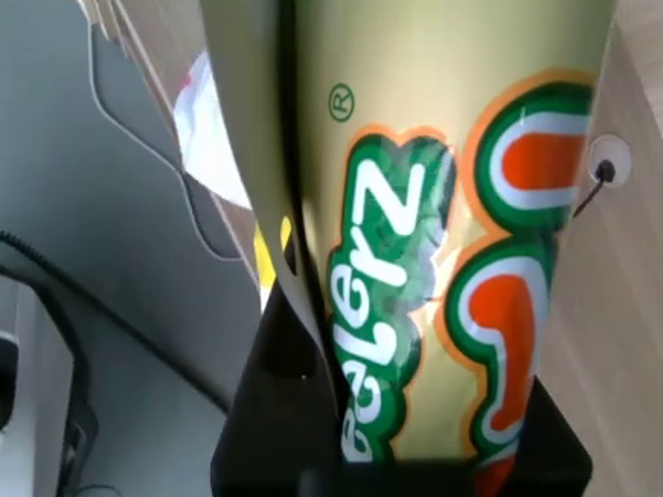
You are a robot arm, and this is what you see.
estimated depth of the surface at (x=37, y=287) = 33.6 inches
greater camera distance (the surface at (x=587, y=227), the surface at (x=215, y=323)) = the surface at (x=215, y=323)
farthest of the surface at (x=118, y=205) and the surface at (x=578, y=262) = the surface at (x=118, y=205)
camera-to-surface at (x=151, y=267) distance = 37.3 inches
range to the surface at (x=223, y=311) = 38.6 inches
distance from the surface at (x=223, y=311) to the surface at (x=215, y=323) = 1.1 inches
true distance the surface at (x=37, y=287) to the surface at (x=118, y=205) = 8.0 inches
